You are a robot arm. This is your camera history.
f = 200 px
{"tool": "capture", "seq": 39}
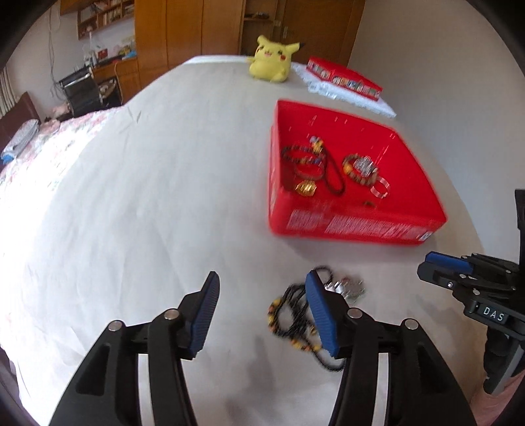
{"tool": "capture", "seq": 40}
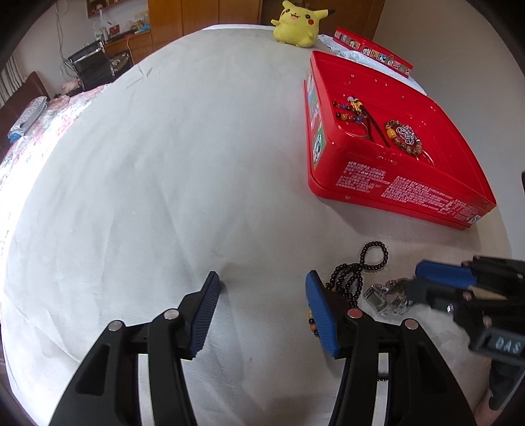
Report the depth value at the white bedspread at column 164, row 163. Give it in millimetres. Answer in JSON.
{"answer_mm": 165}
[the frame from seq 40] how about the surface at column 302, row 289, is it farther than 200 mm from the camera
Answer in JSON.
{"answer": false}
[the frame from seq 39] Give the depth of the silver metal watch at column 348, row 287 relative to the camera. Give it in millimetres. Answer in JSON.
{"answer_mm": 186}
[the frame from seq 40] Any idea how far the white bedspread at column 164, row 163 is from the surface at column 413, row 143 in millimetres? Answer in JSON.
{"answer_mm": 330}
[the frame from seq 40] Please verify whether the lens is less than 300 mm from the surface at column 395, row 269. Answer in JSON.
{"answer": true}
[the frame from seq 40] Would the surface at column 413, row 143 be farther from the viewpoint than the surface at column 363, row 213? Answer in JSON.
{"answer": true}
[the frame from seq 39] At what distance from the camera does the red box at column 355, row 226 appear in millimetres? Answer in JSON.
{"answer_mm": 206}
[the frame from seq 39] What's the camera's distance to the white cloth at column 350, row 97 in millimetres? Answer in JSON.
{"answer_mm": 522}
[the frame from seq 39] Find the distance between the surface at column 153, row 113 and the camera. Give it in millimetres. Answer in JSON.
{"answer_mm": 355}
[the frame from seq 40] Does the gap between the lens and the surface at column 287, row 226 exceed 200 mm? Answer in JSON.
{"answer": false}
